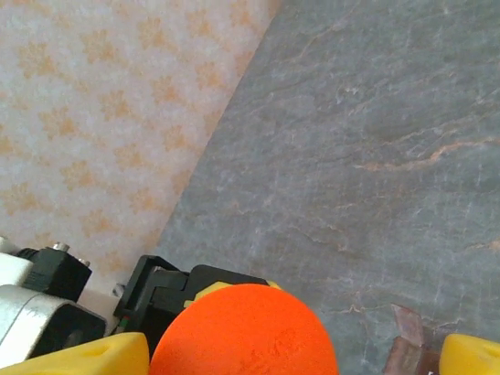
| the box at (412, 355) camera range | 30.1 centimeters. |
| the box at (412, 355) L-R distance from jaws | Right: 9.9 centimeters. |
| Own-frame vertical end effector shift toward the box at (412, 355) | Down. |
